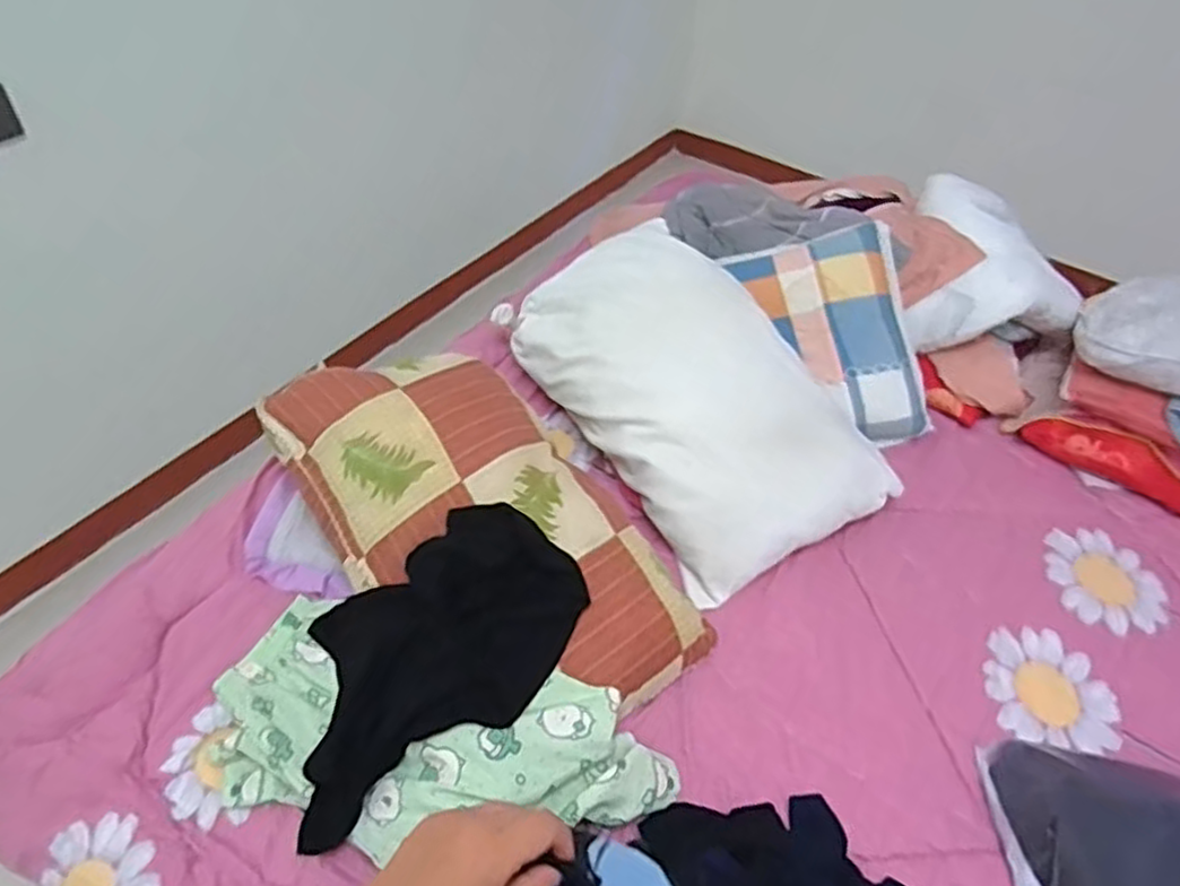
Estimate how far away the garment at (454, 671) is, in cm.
87.9
